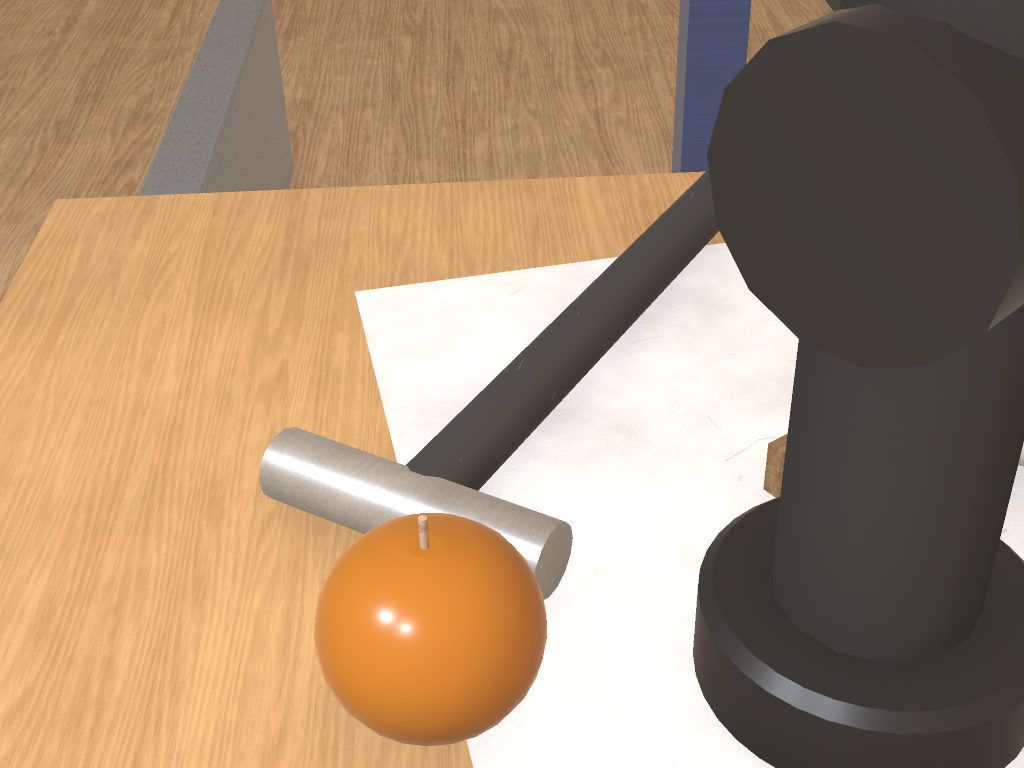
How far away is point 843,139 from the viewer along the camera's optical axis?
0.274 metres

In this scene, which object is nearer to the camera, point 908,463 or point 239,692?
point 908,463

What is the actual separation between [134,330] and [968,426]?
38.0 cm

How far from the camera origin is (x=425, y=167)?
2.214 metres

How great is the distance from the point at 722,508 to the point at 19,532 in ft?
0.815

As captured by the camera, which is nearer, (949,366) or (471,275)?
(949,366)

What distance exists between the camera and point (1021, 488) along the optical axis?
472 mm

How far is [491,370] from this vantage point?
542 mm

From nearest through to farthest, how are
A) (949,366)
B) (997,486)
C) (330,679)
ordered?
(949,366) < (997,486) < (330,679)

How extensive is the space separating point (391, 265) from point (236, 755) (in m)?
0.288

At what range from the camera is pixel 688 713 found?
38.9cm

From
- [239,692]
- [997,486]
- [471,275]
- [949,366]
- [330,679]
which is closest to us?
[949,366]

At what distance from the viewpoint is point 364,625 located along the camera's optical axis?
0.351m

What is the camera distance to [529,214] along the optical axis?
2.155 ft

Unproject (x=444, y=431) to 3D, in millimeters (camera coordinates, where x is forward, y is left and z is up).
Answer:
(468, 24, -17)

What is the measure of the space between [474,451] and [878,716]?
172 mm

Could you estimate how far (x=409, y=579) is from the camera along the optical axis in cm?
35.3

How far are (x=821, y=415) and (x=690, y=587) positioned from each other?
0.121m

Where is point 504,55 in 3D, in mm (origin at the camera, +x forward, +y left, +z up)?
(2637, 15, 657)

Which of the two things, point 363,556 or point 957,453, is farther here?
point 363,556

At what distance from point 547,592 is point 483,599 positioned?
3.11 inches

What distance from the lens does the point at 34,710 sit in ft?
1.302

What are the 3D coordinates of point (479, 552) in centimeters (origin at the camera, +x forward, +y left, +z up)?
(36.2, 0.9, -4.6)
